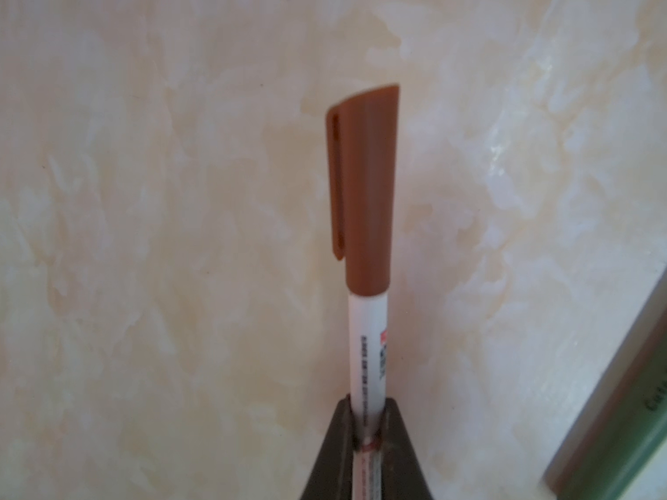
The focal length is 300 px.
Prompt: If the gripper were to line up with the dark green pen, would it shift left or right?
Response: Right

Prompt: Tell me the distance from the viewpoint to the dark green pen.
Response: 7.9 cm

